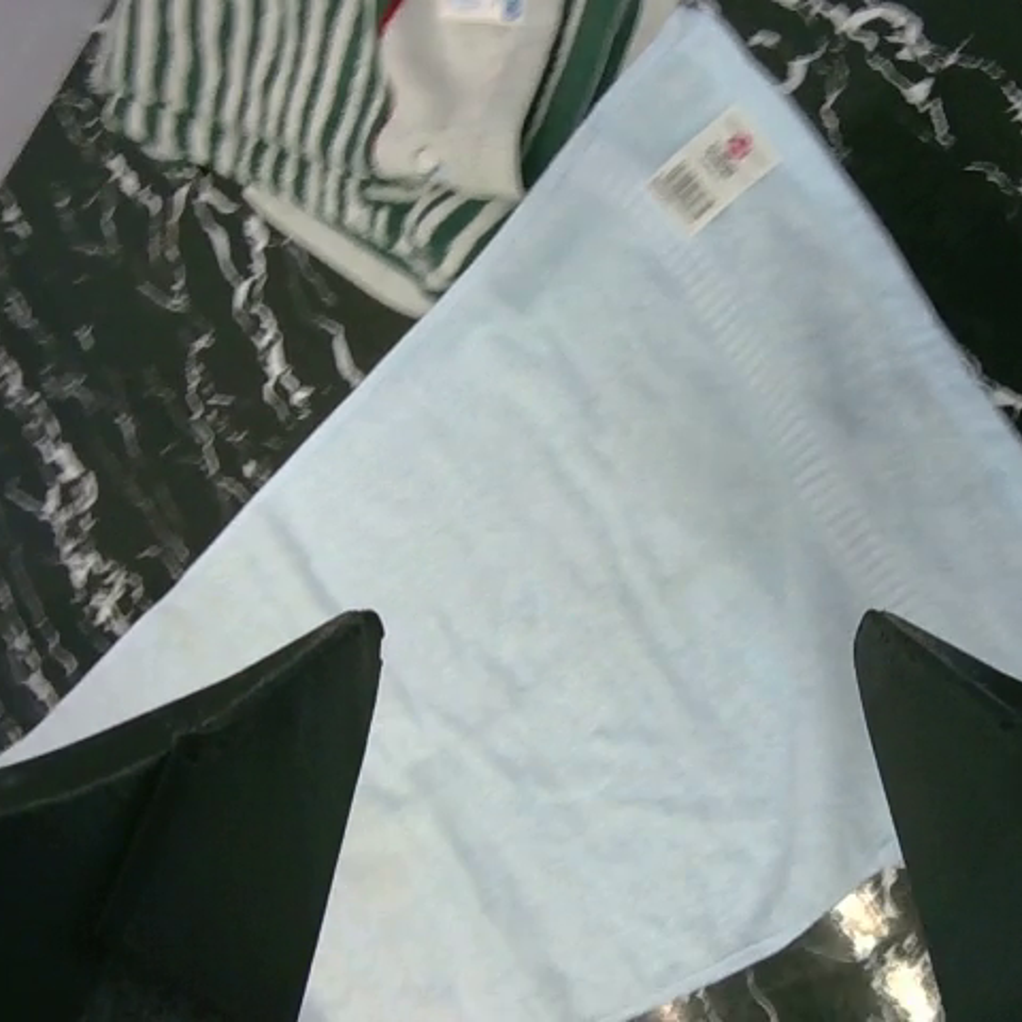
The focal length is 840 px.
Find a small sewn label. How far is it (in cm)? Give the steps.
Location: (707, 167)
Edge pixels: (667, 208), (753, 135)
Apparent size = √((753 - 667)² + (208 - 135)²) = 113 px
Real size ≈ 4.5 cm
Distance from the camera = focal length · real size / apparent size = 840 · 4.5 / 113 = 33.5 cm
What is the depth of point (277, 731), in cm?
10.5
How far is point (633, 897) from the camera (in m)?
0.393
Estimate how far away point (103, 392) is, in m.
0.520
